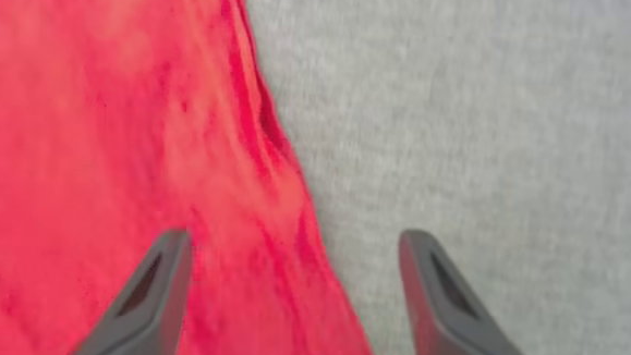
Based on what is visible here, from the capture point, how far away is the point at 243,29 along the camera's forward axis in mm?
170

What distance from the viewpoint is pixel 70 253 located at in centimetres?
16.0

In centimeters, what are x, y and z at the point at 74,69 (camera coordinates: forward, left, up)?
(16.8, 7.7, 3.5)

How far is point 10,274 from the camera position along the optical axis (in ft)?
0.52

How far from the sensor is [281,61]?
0.17 m

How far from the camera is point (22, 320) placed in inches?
6.14

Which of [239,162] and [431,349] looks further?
[239,162]

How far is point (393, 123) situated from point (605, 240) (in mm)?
73

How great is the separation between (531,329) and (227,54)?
126 millimetres

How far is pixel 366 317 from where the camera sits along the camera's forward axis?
15.9 cm

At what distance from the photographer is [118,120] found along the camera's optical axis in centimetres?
16.7

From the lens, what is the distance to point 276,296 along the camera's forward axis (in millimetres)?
158

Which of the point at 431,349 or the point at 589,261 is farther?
the point at 589,261

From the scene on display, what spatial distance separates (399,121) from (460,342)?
9.8cm

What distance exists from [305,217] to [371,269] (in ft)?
0.08

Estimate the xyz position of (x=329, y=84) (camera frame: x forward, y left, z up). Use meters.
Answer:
(0.172, -0.004, 0.029)

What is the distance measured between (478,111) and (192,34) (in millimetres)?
95

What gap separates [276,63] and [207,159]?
0.125 feet

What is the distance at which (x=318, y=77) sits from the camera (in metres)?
0.17

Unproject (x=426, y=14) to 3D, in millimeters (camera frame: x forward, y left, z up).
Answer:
(178, -36, 53)
